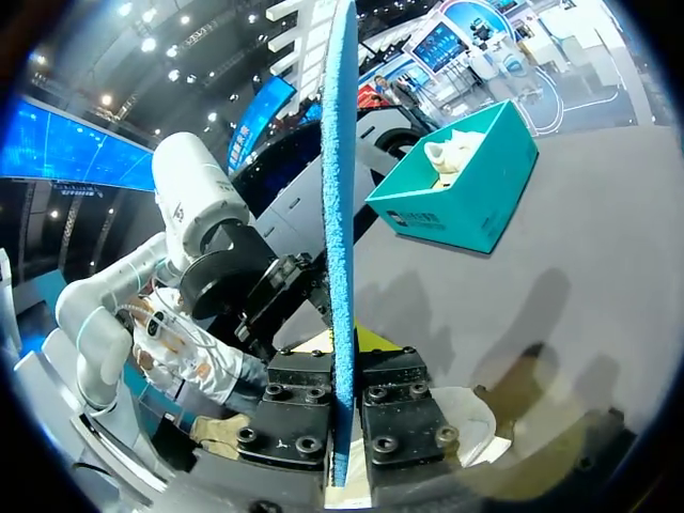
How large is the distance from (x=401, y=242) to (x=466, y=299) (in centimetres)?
32.3

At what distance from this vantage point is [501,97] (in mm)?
3144

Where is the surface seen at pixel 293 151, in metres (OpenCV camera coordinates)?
(-0.636, -1.123, 2.468)

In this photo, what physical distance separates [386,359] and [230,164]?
19.739ft

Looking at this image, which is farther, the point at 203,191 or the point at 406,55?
the point at 406,55

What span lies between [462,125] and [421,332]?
0.497 m

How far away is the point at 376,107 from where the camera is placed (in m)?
2.547

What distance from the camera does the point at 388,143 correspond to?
2631 millimetres

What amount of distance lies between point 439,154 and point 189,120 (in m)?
5.974

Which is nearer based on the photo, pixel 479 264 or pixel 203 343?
pixel 479 264

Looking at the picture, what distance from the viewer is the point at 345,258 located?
0.061 m

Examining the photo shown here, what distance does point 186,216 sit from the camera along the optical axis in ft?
0.655

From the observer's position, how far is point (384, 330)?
41.4 centimetres

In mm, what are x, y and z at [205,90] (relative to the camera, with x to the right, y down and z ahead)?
(-3357, -3704, 3636)

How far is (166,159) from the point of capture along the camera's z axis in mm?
219

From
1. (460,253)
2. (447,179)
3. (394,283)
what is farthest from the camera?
(447,179)

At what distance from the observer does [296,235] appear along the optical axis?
98.86 inches

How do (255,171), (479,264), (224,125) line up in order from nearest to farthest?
(479,264) < (255,171) < (224,125)

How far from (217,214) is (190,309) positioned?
110 mm

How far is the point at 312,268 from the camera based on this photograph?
0.207 m

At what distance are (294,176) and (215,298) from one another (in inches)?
101.14

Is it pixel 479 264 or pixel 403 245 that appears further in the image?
pixel 403 245

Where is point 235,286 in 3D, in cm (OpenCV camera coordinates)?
(-9.8, 3.6, 18.1)
